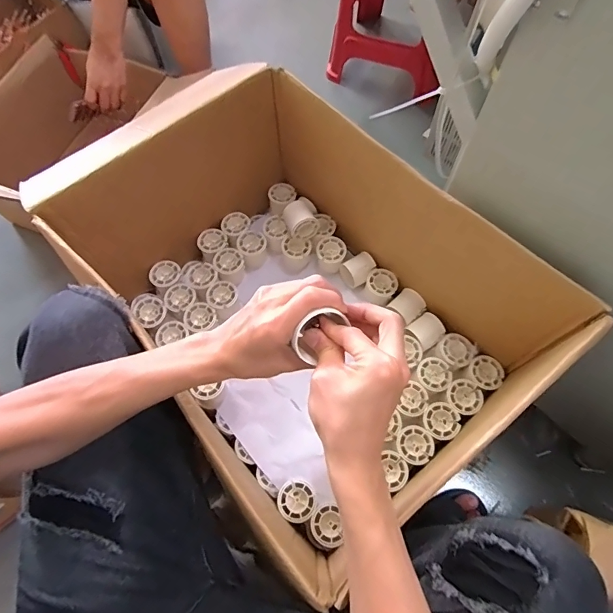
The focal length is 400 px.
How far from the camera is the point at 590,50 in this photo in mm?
585

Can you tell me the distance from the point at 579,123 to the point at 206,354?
70.6 centimetres

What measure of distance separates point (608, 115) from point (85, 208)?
0.803m

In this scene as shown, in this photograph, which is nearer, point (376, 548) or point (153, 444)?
point (376, 548)

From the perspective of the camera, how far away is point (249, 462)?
0.637 m

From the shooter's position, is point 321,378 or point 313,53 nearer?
point 321,378

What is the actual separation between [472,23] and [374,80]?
98.9 centimetres

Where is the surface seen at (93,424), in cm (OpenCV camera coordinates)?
(-19.0, 10.5, 35.6)

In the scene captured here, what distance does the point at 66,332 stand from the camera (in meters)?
0.399

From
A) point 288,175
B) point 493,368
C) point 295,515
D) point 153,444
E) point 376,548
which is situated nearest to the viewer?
point 376,548

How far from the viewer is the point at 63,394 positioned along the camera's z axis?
34.5cm

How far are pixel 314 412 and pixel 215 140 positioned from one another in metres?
0.515

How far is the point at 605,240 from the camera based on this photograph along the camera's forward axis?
2.280ft

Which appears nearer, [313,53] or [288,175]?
[288,175]

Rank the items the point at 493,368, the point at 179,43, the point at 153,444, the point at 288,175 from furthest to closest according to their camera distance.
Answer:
the point at 179,43 → the point at 288,175 → the point at 493,368 → the point at 153,444

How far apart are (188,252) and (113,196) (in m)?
0.208

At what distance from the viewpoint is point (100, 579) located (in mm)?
397

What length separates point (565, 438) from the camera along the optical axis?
794 mm

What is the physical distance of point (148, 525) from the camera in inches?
16.43

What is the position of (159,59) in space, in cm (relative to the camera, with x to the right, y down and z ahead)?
(-43.1, -72.5, 117.3)

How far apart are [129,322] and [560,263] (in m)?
0.769

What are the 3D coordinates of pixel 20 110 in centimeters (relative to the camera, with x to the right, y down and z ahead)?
(-72.2, -49.5, 100.9)

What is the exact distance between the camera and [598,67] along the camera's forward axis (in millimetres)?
594
